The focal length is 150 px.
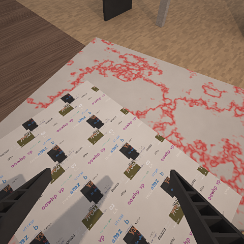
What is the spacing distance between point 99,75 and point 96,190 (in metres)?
0.209

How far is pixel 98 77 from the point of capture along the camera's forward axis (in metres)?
0.288

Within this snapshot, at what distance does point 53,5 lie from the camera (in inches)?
80.17

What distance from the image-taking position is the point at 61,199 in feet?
0.594

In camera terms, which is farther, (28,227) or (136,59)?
(136,59)

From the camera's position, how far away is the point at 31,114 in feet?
0.790

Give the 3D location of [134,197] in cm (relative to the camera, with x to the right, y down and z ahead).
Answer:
(1.6, 9.5, 18.4)

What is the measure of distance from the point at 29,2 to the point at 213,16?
8.379ft

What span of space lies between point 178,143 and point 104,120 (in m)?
0.120

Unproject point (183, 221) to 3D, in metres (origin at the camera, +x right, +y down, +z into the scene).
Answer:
(0.073, 0.116, 0.173)

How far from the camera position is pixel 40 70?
295 mm

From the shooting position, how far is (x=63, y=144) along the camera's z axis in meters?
0.216

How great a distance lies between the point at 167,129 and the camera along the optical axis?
23.5 cm

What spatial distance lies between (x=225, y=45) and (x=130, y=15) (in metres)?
1.234

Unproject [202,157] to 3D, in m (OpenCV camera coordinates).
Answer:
(0.117, 0.051, 0.214)

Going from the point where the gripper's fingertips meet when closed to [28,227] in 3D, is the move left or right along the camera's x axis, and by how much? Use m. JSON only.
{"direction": "left", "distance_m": 0.094}

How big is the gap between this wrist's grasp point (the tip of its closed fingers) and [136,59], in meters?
0.265

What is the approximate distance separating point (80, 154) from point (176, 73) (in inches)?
9.44

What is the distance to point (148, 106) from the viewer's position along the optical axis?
0.257 m

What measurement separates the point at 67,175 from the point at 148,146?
11.9 centimetres

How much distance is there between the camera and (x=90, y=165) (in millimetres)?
202
